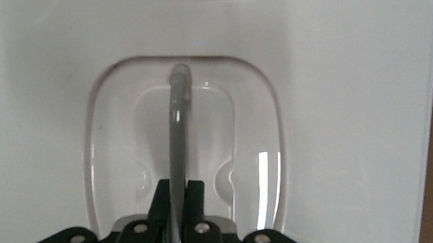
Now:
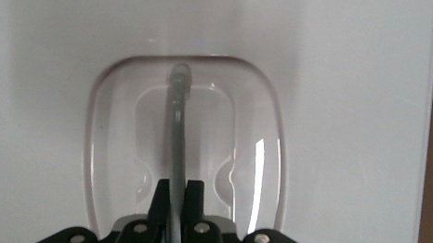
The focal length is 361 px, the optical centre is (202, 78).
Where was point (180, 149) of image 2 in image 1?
moved
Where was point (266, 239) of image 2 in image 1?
on the gripper
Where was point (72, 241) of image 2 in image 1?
on the gripper
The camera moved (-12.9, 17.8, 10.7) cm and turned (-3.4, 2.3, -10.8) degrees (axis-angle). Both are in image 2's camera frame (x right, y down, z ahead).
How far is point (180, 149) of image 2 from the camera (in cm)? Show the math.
In image 1: it moved, so can't triangulate
Depth by eye ≈ 15.6 cm
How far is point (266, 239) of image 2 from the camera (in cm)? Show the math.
In image 1: it moves with the camera, so can't triangulate
Depth by eye ≈ 10.9 cm
